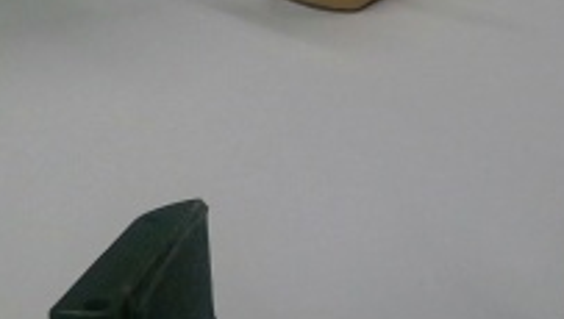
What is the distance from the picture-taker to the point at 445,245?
0.612 feet

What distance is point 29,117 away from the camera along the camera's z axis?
0.29 m

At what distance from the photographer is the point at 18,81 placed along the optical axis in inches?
12.81

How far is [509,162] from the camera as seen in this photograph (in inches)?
8.42

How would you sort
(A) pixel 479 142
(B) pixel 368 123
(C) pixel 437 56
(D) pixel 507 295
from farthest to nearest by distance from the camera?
(C) pixel 437 56, (B) pixel 368 123, (A) pixel 479 142, (D) pixel 507 295

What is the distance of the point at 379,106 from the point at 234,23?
123 millimetres

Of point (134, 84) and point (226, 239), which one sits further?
point (134, 84)

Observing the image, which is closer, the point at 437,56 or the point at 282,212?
the point at 282,212

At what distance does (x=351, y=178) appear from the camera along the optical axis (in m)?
0.22

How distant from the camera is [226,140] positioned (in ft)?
0.84

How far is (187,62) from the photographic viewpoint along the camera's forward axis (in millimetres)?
315

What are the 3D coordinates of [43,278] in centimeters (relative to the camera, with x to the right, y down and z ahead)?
(-7.8, 4.0, 20.4)

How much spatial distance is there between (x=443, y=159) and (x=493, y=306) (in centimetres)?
7.1

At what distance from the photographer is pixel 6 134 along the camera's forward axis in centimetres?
28.5

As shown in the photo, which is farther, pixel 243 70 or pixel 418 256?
pixel 243 70

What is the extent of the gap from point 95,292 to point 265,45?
256 mm

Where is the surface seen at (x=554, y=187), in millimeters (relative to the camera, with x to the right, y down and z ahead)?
(94, 9, 199)

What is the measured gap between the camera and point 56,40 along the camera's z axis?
359mm

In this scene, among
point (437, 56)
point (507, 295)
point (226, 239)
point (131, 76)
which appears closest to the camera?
point (507, 295)

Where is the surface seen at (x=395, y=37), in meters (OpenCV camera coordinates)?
(0.058, -0.061, 0.306)

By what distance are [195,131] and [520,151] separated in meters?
0.13

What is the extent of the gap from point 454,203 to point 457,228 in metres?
0.01
